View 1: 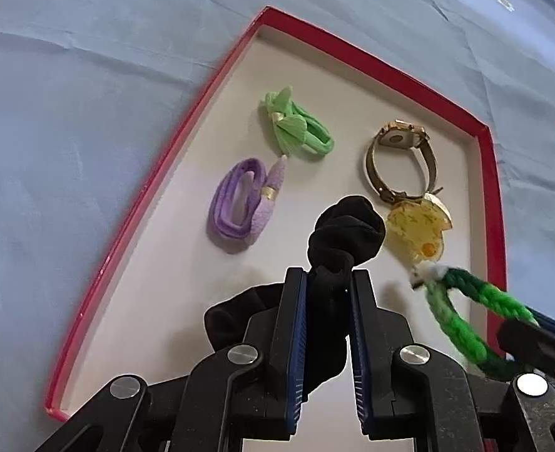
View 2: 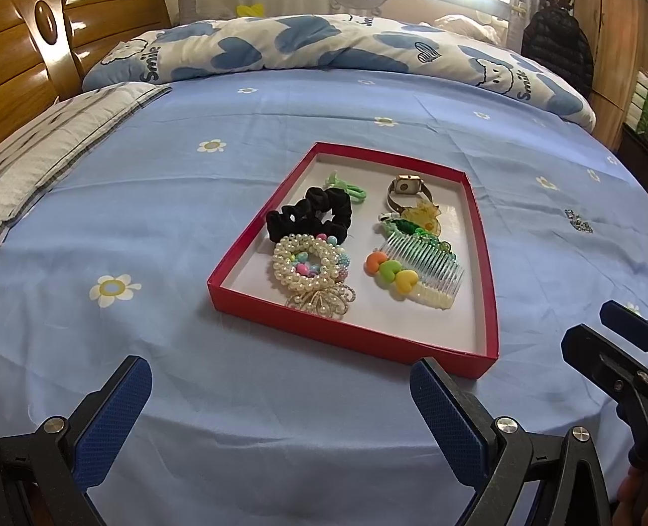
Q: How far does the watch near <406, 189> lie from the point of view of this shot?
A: 361 millimetres
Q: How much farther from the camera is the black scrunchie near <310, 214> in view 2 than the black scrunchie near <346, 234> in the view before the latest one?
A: 137 millimetres
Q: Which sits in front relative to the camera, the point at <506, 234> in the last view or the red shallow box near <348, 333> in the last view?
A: the red shallow box near <348, 333> in the last view
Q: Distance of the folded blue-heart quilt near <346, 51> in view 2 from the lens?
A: 772 millimetres
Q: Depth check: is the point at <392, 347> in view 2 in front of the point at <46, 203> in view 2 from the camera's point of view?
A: yes
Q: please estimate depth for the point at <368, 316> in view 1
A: 95 millimetres
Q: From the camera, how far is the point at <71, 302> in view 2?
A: 205 millimetres
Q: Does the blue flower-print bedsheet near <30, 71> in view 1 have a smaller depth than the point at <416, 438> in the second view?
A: no
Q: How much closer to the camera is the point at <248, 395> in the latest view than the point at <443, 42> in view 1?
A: 183 millimetres
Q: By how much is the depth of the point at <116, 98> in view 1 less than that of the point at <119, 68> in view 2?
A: 435 millimetres
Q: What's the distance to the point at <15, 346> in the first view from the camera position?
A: 136 millimetres
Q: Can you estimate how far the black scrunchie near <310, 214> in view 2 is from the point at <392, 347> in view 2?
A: 130 millimetres
